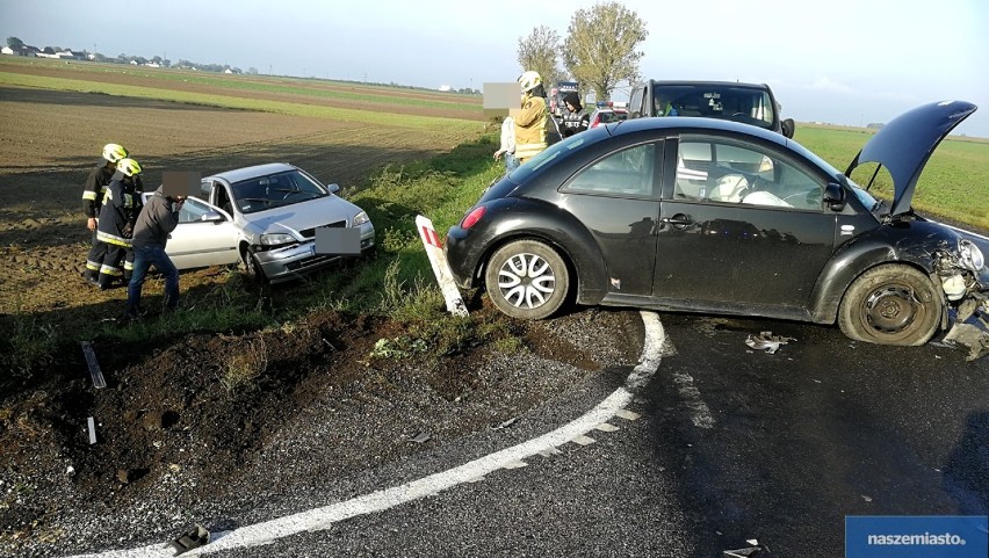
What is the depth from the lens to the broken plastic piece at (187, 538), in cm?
310.0
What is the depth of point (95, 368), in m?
4.480
